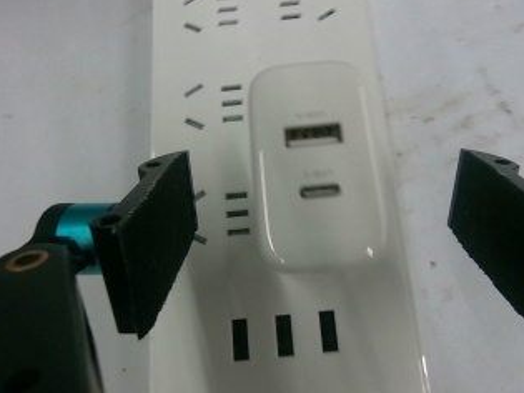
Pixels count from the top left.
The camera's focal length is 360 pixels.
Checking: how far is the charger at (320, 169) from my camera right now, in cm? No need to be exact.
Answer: The range from the camera to the charger at (320, 169) is 13 centimetres.
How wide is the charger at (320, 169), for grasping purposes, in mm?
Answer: To fit around the charger at (320, 169), the fingers should spread 42 millimetres.
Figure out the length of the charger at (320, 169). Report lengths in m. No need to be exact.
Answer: Judging from the image, the charger at (320, 169) is about 0.08 metres long.
